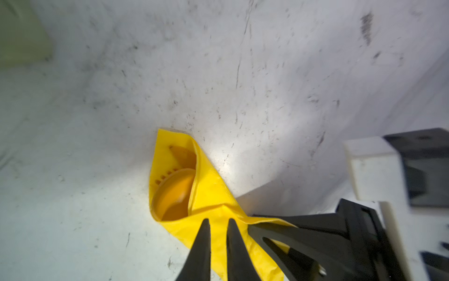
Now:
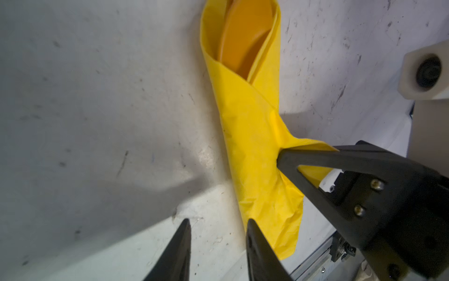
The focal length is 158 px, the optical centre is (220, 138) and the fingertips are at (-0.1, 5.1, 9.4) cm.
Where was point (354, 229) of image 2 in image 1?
out of view
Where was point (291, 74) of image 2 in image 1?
[250, 148]
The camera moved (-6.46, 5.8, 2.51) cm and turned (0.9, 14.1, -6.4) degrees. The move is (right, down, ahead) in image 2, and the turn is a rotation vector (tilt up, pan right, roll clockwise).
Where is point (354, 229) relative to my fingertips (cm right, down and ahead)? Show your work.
Match in image 1: out of view, so can't triangulate
Estimated depth ~ 11.2 cm
Right of the camera ~ 9.6 cm
Down from the camera ~ 6.1 cm
Offset = (right, down, depth) - fingertips = (9.6, 6.1, 11.2) - (-0.1, 5.1, 9.4) = (9.7, 1.0, 1.8) cm
Would closing now pinch that exact spot? no
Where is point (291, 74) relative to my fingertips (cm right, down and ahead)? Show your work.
Match in image 1: (250, 148)
Lens distortion: small
Without the rotation = (250, 148) rotated by (-0.9, -14.1, 6.4) degrees = (209, 151)
Parallax in x = 209 - 291 = -82 px
Pixels from centre = 209 - 220 = -11 px
Depth = (focal length * move right - pixels from centre * move ahead) / parallax = (158 * (-6.46) - (-11) * 2.51) / (-82) = (-1020.68 - (-27.61)) / (-82) = -993.07 / (-82) = 12.1 cm
Right of the camera ~ 5.5 cm
Down from the camera ~ -4.6 cm
Offset = (right, down, depth) - fingertips = (5.5, -4.6, 12.1) - (-0.1, 5.1, 9.4) = (5.6, -9.7, 2.7) cm
Would closing now pinch that exact spot? no
